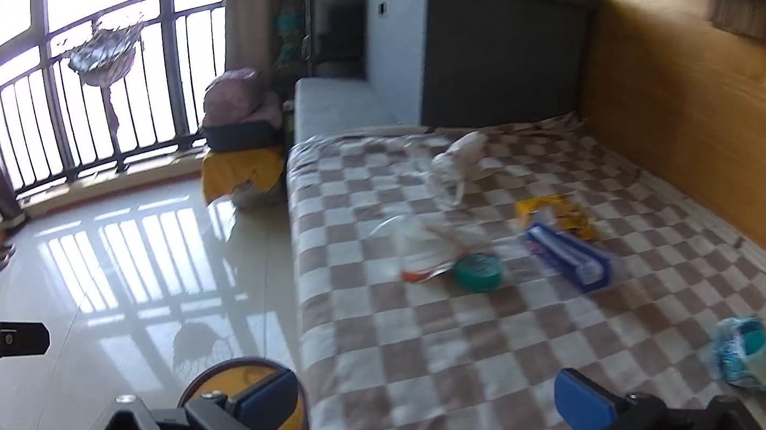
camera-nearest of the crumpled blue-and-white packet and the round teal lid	the crumpled blue-and-white packet
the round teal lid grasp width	2.1 in
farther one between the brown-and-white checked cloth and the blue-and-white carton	the blue-and-white carton
